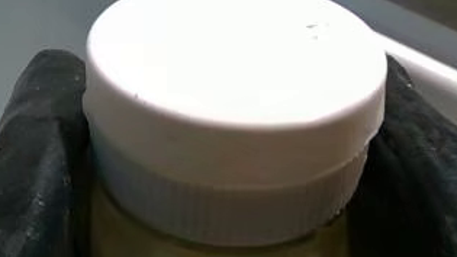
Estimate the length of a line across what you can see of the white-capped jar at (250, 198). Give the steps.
Real span ≈ 3.1 cm
Edges: (95, 195), (349, 200)
Span in the image = √((349 - 95)² + (200 - 195)²) = 254 px
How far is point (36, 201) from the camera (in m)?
0.061
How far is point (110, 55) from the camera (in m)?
0.071
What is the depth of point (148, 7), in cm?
8.2
